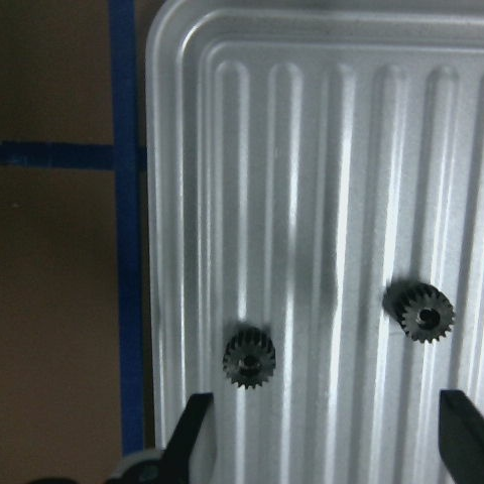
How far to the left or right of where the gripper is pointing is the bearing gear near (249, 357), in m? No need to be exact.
The side-to-side move that centers the gripper on the bearing gear near (249, 357) is 0.03 m left.
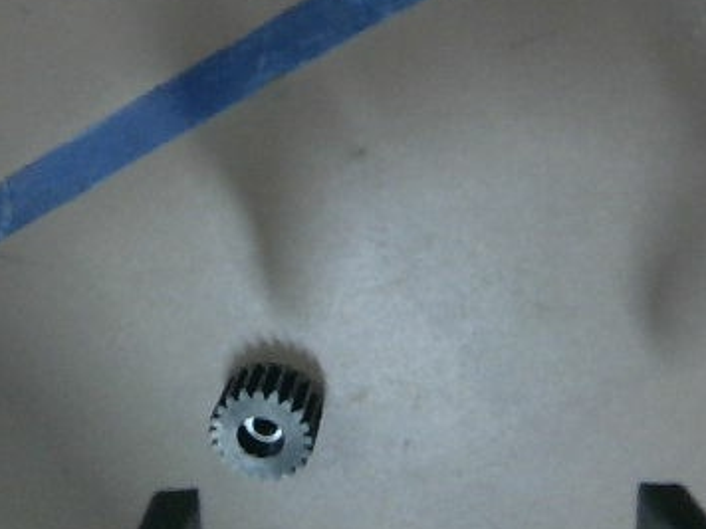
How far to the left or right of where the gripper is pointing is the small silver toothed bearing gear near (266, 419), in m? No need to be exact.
The side-to-side move that centers the gripper on the small silver toothed bearing gear near (266, 419) is 0.03 m left.
